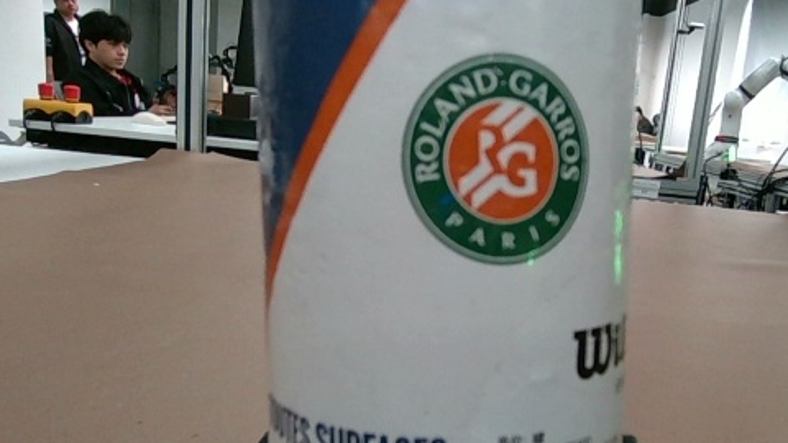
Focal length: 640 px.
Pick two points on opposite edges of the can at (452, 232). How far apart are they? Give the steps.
Physical size ~ 6.5 cm
Endpoints: (263, 232), (626, 232)
Size in the image = 626 - 263 = 363 px
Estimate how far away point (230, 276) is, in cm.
46.1
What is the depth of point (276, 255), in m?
0.111
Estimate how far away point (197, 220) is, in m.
0.640
